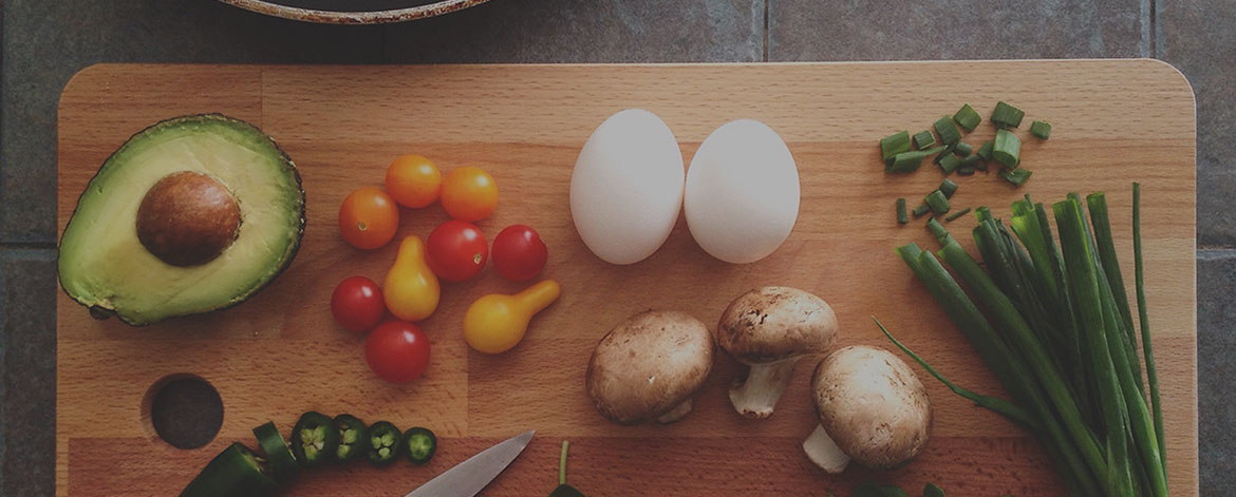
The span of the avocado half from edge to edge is 70 millimetres.
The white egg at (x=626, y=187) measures 40 millimetres across.
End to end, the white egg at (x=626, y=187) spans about 57 millimetres.
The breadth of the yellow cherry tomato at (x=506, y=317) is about 20 millimetres.
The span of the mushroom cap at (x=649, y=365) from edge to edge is 50 millimetres.
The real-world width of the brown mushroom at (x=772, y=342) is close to 39 millimetres.
